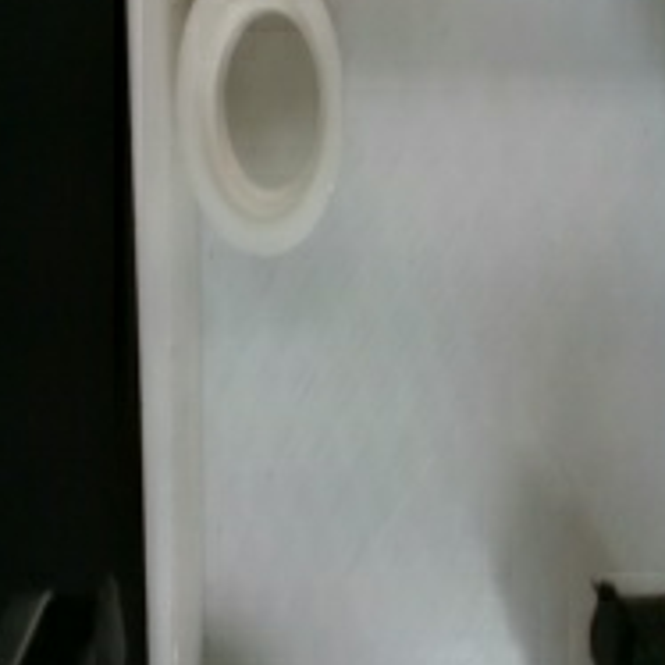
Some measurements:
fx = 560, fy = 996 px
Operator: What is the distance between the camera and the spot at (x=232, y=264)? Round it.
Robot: Approximately 14 centimeters
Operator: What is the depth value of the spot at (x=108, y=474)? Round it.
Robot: Approximately 15 centimeters
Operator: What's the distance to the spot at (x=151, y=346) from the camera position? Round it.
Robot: Approximately 12 centimeters
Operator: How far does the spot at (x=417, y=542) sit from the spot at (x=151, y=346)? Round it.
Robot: Approximately 7 centimeters
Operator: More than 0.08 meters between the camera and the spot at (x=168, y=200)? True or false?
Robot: True
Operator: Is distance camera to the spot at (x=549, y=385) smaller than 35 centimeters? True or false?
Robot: True
